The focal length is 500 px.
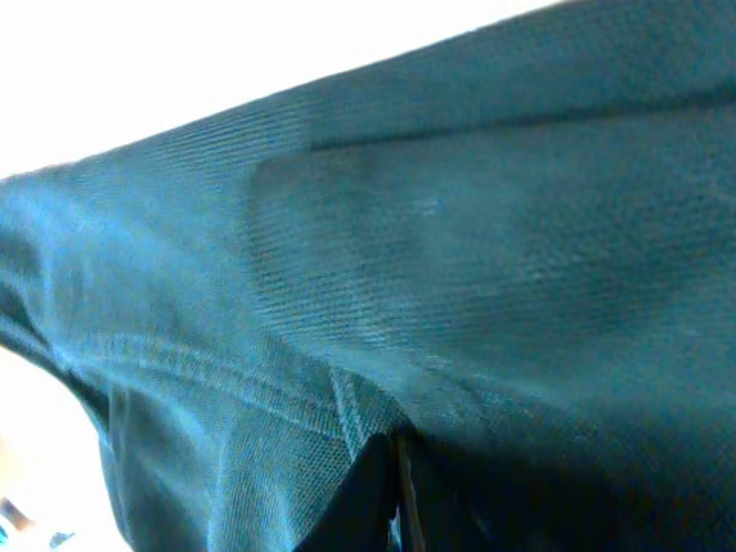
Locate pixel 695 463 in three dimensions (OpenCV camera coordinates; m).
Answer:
(0.047, 0.027, 0.068)

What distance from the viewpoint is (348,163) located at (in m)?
0.082

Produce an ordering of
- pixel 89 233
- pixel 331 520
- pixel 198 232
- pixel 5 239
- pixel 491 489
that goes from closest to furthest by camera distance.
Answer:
pixel 331 520, pixel 491 489, pixel 198 232, pixel 89 233, pixel 5 239

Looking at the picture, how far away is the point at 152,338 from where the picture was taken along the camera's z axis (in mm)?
139

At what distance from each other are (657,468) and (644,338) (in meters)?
0.025

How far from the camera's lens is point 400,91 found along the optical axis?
0.074m

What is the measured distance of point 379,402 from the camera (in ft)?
0.321

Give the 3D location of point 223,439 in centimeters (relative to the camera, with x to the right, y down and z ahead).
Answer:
(-3.7, 4.2, 13.0)

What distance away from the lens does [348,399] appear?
10.1cm

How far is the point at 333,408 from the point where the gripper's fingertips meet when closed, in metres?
0.017

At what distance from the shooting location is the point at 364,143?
82 millimetres

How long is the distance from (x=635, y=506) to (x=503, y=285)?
1.72 inches

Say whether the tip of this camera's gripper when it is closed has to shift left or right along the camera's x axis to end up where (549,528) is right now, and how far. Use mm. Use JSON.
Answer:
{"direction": "right", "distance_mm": 26}

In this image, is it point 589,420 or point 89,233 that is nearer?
point 589,420

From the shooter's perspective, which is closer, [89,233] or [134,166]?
[134,166]

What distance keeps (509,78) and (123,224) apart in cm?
10.8

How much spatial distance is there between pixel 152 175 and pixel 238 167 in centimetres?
3.0

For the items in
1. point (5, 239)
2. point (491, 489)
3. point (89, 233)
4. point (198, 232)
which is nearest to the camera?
point (491, 489)

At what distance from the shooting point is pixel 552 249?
0.062 metres

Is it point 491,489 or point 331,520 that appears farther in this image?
point 491,489

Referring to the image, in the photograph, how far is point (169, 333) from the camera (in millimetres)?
135

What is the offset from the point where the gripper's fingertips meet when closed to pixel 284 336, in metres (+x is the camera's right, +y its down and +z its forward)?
(-0.023, -0.022, 0.009)

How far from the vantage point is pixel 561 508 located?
8.2 centimetres

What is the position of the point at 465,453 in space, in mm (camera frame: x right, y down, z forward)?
(17, 31, 87)

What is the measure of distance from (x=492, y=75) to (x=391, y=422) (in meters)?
0.064

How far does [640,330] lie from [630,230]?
13 millimetres

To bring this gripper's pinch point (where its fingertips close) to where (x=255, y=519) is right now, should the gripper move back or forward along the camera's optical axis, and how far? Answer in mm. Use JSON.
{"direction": "forward", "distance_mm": 32}
